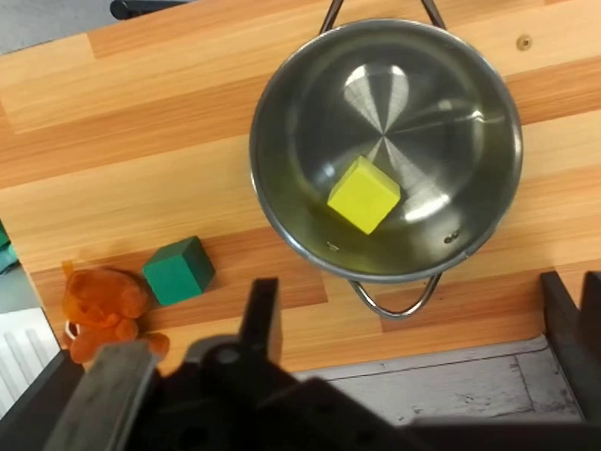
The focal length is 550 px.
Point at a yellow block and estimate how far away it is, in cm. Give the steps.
Location: (364, 194)
Endpoints: (346, 218), (384, 172)
Size in pixels = √((384 − 346)² + (218 − 172)²) = 60 px
Real size ≈ 3.2 cm
Depth = focal length × real size ÷ size in pixels = 550 × 3.2 ÷ 60 = 29.3 cm
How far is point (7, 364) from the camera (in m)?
0.408
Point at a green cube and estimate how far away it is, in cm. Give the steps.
Location: (178, 270)
Endpoints: (150, 287), (208, 257)
Size in pixels = √((208 − 150)² + (287 − 257)²) = 65 px
Real size ≈ 3.8 cm
Depth = focal length × real size ÷ size in pixels = 550 × 3.8 ÷ 65 = 32.2 cm
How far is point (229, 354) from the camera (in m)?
0.112
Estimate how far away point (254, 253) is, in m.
0.353
